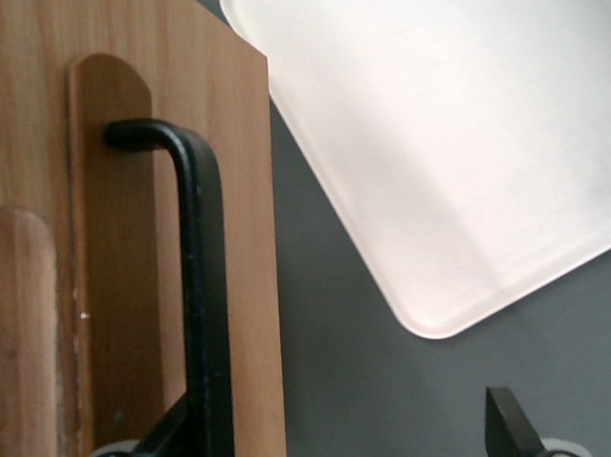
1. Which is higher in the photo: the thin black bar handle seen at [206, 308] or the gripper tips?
The thin black bar handle seen at [206, 308] is higher in the photo.
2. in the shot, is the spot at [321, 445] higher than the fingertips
No.
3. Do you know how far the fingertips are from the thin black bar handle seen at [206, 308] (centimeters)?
Around 5.8 centimeters to the thin black bar handle seen at [206, 308].
